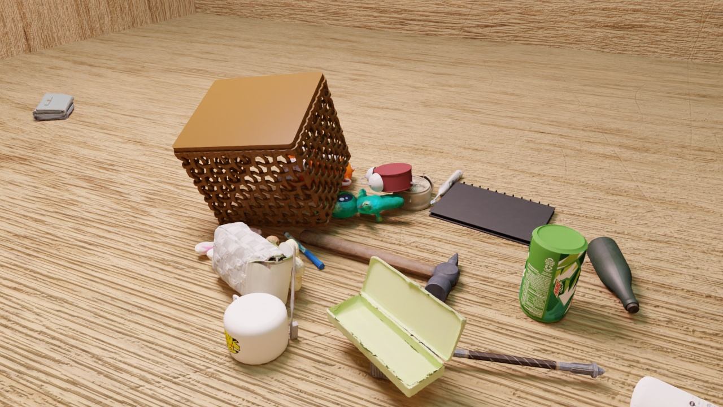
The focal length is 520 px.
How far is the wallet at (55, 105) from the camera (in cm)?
165.3
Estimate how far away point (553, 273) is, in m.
0.793
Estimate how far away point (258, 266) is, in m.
0.835
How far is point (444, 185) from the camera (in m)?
1.214
